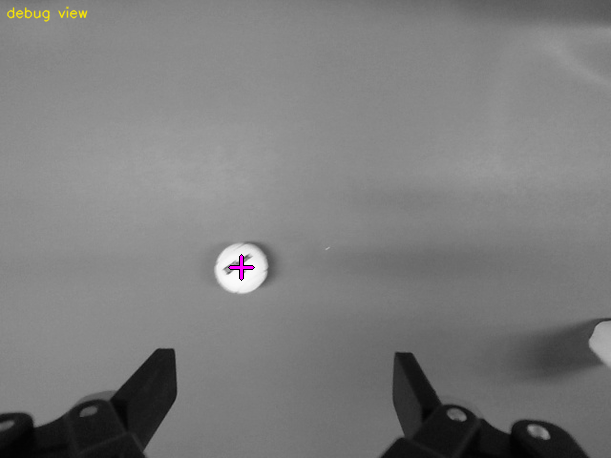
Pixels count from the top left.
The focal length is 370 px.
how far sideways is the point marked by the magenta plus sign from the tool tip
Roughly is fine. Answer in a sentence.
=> Seen from the wrist camera, the point marked by the magenta plus sign is offset from the fingertips by 8 centimetres to the left.
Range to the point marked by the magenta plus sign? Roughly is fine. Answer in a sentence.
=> The point marked by the magenta plus sign appears at a camera distance of 48 centimetres.
